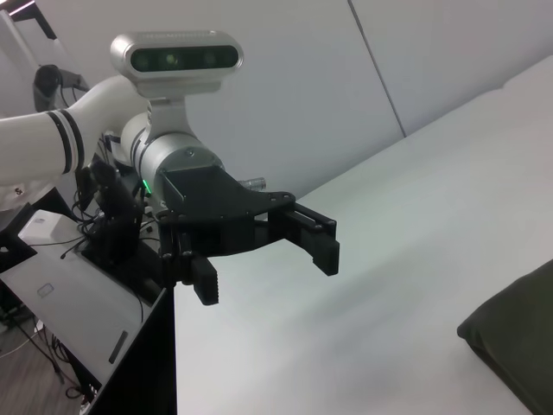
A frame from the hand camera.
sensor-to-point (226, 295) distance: 67.0 centimetres.
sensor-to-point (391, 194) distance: 68.3 centimetres.
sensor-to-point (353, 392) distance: 41.3 centimetres.
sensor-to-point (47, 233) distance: 170.4 centimetres.
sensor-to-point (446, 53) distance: 82.5 centimetres.
